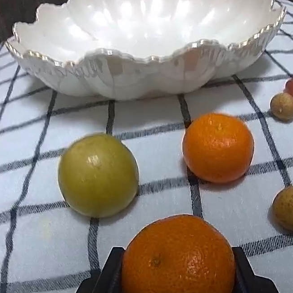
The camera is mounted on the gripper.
* **farther target (the checked cloth at (0, 238), the large orange at (177, 272)):** The checked cloth.
* **gripper opening for the yellow-green fruit at (97, 182):** 5 cm.
* **the yellow-green fruit at (97, 182) depth (from camera):** 14 cm.
